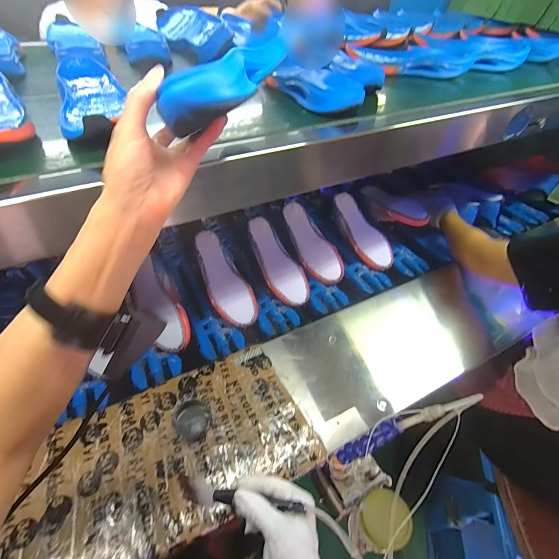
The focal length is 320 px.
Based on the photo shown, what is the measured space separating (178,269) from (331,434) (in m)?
0.538

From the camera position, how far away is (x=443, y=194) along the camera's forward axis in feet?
3.257

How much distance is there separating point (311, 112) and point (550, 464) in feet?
2.676

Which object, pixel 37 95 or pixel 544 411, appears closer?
pixel 37 95

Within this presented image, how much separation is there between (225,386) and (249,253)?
0.338 metres

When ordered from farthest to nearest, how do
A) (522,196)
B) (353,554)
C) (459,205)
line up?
(522,196), (459,205), (353,554)

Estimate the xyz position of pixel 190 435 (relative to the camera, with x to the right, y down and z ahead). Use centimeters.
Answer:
(-14.6, 25.5, 51.9)

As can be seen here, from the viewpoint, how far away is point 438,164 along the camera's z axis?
3.886ft

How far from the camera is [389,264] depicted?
85.2 centimetres

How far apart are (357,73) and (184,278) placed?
581 mm

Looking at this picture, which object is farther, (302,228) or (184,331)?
(302,228)

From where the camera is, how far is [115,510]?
1.483 ft

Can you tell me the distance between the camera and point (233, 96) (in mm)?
274

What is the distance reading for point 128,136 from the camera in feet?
0.841

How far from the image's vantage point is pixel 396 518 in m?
0.479

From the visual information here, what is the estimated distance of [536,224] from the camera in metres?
1.085

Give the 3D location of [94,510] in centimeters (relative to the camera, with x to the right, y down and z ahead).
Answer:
(-26.4, 33.0, 45.1)

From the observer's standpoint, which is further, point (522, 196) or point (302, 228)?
point (522, 196)

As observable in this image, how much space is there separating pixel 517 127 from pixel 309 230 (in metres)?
0.486

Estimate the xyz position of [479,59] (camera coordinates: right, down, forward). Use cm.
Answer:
(45.3, -49.7, 72.6)

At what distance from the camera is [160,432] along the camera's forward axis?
52.1cm

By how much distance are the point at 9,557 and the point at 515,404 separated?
0.896 meters

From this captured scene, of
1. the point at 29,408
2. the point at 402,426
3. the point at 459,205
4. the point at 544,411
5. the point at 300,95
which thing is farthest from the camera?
the point at 459,205
